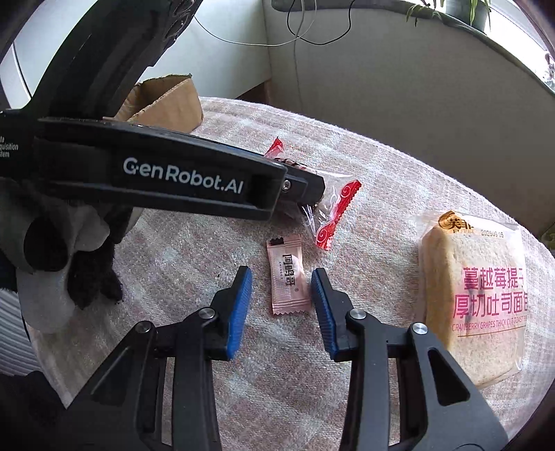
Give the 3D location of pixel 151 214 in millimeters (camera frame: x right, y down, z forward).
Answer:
(-110, -4, 163)

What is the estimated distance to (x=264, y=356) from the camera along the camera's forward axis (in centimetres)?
10.2

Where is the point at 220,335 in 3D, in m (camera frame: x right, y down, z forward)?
(-0.020, 0.040, 0.064)

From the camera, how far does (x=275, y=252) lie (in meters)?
0.13

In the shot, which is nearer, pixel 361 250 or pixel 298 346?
pixel 298 346

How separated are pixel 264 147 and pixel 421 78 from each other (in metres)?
0.46

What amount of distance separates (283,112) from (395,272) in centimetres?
20.7

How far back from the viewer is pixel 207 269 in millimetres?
134

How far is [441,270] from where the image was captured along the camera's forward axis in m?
0.10

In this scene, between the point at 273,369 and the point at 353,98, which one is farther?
the point at 353,98

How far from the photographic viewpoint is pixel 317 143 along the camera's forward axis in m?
0.19

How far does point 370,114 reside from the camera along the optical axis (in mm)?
499

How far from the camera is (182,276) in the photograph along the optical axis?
0.433 feet

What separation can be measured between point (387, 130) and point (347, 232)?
0.51 metres

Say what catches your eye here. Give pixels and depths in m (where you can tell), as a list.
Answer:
- wrapped toast slice (475, 298)
- cardboard box (167, 101): 0.171 m
- small pink sachet (288, 278): 0.124 m

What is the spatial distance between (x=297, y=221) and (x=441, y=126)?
52.8 cm

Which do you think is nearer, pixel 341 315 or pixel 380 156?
pixel 341 315

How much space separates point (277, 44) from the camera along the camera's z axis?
1.565 ft
